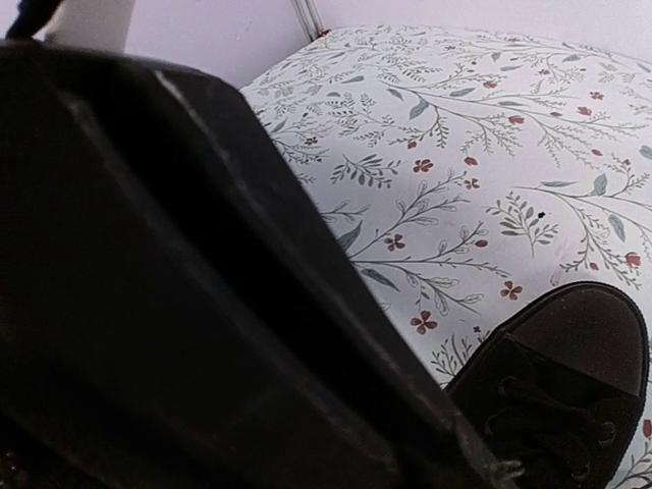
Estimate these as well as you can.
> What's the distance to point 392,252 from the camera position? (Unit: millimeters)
226
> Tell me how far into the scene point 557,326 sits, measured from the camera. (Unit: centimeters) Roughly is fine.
12
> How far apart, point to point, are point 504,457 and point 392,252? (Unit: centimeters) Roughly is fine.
15
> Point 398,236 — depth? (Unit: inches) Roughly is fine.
9
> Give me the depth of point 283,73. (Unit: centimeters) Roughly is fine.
52
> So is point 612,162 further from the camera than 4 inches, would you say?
yes
